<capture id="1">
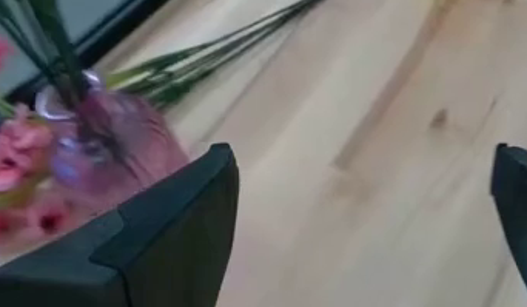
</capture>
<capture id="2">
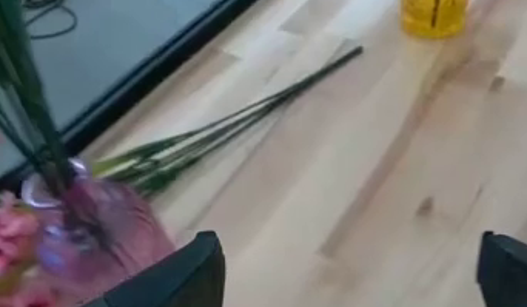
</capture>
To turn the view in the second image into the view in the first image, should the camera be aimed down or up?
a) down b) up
a
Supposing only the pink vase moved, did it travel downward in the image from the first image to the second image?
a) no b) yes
b
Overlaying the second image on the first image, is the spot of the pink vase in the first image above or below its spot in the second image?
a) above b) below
a
